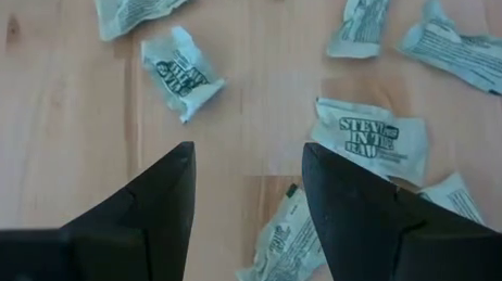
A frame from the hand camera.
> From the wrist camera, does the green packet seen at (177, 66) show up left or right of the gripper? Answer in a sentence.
To center on the green packet seen at (177, 66), the arm must translate left.
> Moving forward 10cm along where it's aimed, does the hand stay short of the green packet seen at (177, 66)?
nope
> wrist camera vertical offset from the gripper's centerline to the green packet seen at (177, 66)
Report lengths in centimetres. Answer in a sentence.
In the gripper's frame, the green packet seen at (177, 66) sits relative to its pointing line, up or down, at 0.8cm up.
